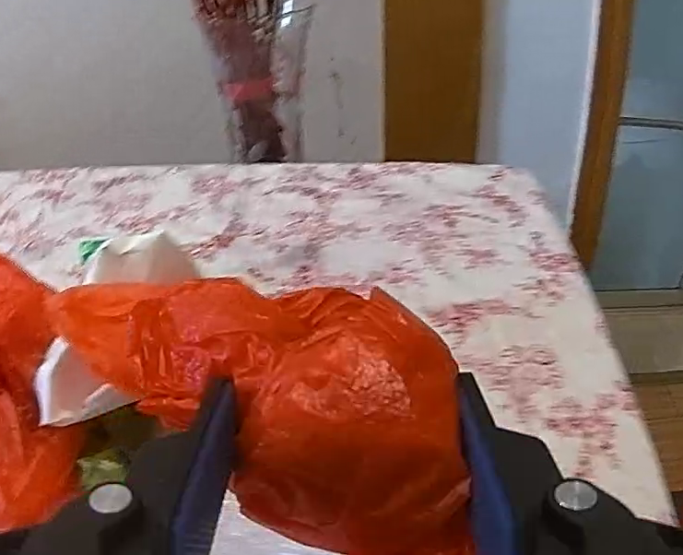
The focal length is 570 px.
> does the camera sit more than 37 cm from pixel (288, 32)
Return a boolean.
true
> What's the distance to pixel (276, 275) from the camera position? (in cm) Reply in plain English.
The camera is separated from pixel (276, 275) by 39.6 cm.
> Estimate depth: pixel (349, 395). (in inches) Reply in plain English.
Pixel (349, 395) has a depth from the camera of 4.1 in.
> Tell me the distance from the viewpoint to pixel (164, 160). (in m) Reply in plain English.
The depth of pixel (164, 160) is 1.011 m.
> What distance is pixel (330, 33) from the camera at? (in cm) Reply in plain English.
From the viewpoint of this photo, pixel (330, 33) is 85.3 cm away.
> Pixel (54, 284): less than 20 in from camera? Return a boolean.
true
